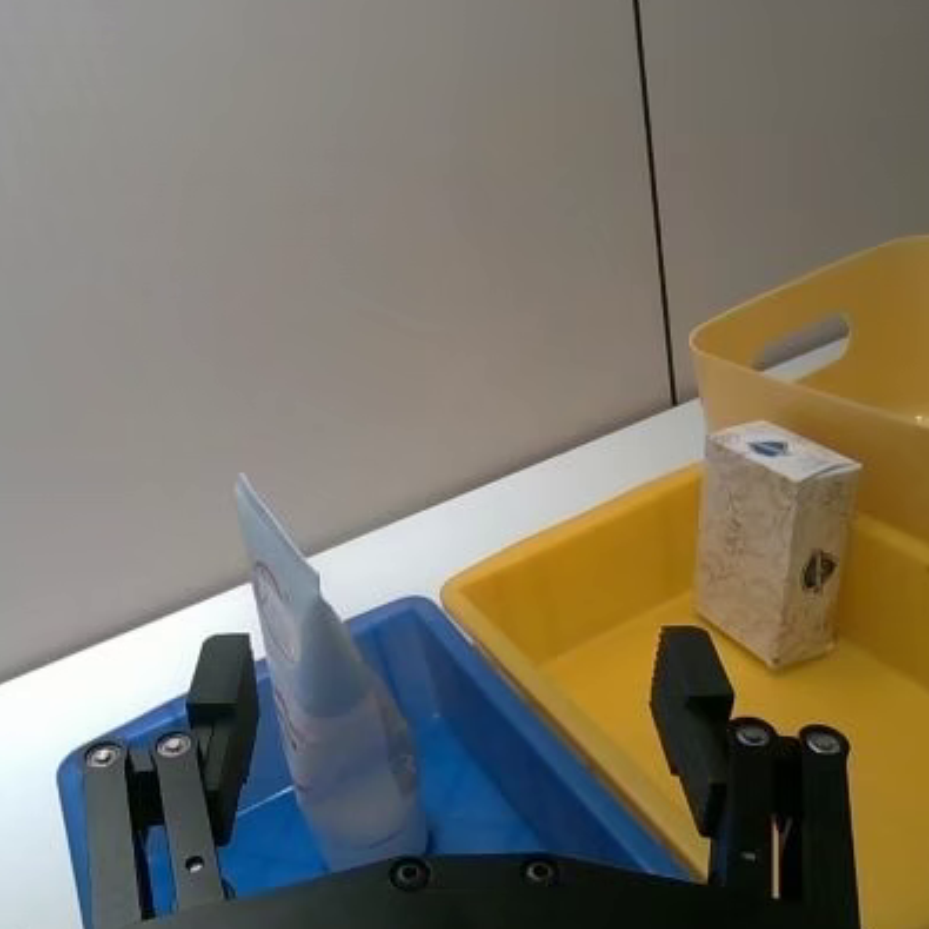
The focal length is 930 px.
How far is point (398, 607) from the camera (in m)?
0.413
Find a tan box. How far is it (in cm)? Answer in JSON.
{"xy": [779, 490], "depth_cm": 39.1}
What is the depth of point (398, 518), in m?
0.645
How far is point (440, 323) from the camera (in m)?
0.596
